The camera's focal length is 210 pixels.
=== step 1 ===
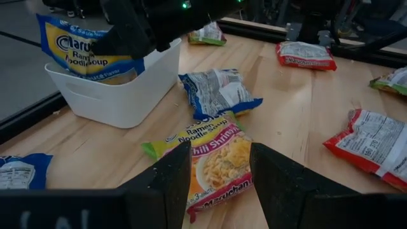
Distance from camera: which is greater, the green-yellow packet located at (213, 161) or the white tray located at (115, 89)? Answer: white tray
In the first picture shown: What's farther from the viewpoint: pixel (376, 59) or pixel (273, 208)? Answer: pixel (376, 59)
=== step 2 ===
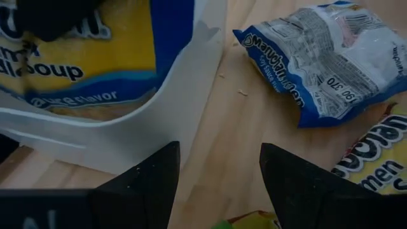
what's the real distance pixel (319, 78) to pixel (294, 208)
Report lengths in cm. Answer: 11.8
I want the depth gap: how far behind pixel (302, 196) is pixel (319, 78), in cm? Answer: 8.8
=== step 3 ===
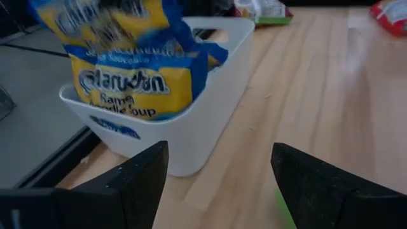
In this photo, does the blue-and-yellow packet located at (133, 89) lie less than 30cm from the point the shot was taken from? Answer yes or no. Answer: Yes.
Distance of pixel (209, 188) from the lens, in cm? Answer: 18.4
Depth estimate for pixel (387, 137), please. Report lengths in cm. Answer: 19.7
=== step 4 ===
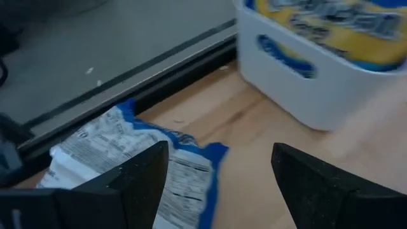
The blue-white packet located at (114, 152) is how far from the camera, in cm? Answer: 14.6
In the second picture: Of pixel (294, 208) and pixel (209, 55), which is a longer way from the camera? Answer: pixel (209, 55)
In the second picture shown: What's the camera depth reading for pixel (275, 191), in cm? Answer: 8.9
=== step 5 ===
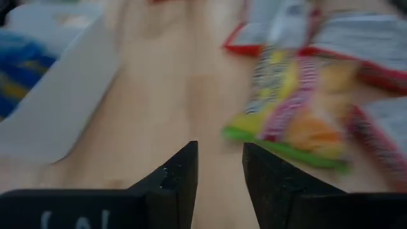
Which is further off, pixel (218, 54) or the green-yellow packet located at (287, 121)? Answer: pixel (218, 54)
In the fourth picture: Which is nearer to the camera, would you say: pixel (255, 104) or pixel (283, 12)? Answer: pixel (283, 12)
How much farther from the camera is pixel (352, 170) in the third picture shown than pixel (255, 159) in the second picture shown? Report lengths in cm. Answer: 2.9
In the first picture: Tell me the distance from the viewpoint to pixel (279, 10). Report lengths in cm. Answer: 278.3
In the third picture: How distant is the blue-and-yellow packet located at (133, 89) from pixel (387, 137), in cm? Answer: 23.6
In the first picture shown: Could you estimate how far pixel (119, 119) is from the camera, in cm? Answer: 29.6
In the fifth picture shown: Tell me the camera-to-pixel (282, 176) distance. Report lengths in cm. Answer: 6.8
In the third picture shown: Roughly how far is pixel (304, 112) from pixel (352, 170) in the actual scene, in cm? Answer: 8.0
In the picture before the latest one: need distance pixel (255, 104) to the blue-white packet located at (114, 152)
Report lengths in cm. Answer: 14.1
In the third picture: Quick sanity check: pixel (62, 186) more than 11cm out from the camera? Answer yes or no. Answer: Yes.
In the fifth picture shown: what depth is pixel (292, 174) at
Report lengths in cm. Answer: 6.9
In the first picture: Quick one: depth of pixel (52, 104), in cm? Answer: 32.6
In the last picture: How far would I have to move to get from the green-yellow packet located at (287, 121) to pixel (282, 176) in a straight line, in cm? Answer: 13.5
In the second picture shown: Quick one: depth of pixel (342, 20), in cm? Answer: 16.9
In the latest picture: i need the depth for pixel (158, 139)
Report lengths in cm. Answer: 23.6
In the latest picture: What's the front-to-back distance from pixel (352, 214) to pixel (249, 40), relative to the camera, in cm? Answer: 24.1
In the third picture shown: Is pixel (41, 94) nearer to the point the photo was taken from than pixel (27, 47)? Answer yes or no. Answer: Yes.
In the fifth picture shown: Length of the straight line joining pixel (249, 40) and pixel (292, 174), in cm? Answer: 24.7
